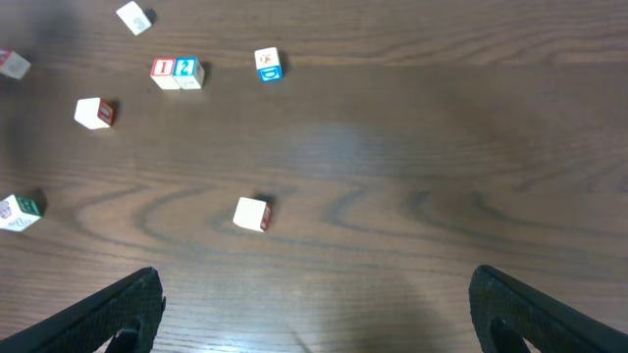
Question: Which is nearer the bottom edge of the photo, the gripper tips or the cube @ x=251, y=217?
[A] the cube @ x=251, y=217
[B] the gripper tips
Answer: B

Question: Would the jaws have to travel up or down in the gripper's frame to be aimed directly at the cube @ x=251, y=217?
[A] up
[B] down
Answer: B

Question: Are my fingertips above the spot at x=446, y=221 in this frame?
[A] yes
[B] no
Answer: B

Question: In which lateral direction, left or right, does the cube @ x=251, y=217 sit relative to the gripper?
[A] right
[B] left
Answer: B

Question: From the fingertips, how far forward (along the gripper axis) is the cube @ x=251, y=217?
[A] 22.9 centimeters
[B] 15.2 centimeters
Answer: A

